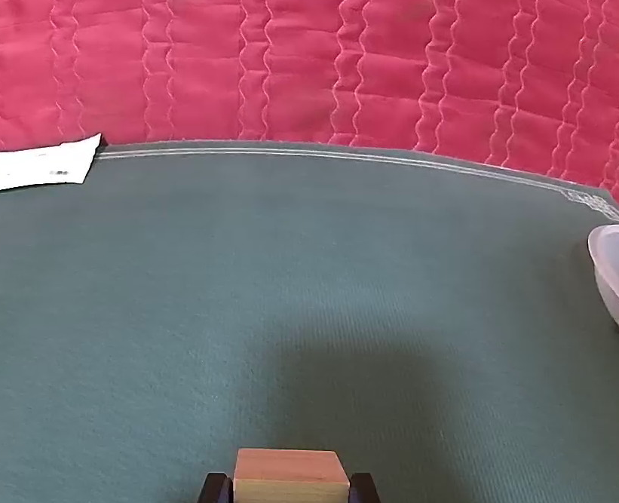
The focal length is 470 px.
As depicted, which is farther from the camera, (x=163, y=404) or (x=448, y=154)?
(x=448, y=154)

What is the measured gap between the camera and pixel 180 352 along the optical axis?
0.694 feet

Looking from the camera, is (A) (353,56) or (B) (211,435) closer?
(B) (211,435)

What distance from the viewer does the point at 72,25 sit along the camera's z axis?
15.90 inches

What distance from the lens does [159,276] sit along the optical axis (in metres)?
0.266

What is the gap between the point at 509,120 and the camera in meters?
0.525

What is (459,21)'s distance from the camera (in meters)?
0.462

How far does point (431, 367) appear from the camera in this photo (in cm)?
22.1

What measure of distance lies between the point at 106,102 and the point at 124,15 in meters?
0.097

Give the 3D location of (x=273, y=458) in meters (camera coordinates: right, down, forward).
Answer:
(-0.010, 0.055, 0.116)

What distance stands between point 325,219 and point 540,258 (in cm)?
17.5

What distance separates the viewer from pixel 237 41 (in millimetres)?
448

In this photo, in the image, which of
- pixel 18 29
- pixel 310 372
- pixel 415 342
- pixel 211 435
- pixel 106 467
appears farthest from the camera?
pixel 18 29

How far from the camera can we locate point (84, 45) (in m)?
0.417

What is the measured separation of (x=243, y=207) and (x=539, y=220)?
276 mm

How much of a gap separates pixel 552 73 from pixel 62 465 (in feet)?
2.016

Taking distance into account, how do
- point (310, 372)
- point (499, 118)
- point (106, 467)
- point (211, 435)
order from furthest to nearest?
point (499, 118) > point (310, 372) > point (211, 435) > point (106, 467)

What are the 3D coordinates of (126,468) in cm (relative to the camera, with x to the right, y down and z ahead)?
(-7.1, 8.0, 15.3)

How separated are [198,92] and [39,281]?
28.5cm

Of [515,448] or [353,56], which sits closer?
[515,448]

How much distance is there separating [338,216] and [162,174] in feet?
0.540

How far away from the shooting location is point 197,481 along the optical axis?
0.500ft

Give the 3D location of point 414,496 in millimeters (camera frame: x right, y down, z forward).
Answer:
(41, 91, 155)
